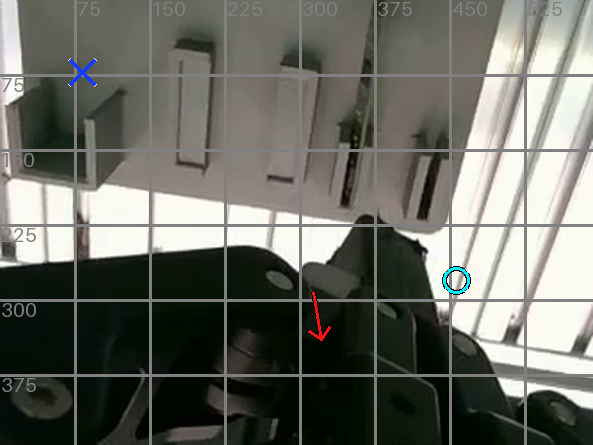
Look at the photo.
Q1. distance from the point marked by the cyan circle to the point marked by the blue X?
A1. about 212 mm

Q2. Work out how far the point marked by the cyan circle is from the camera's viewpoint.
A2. about 376 mm

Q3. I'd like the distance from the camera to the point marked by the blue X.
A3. about 334 mm

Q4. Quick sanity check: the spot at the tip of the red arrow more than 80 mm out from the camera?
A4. yes

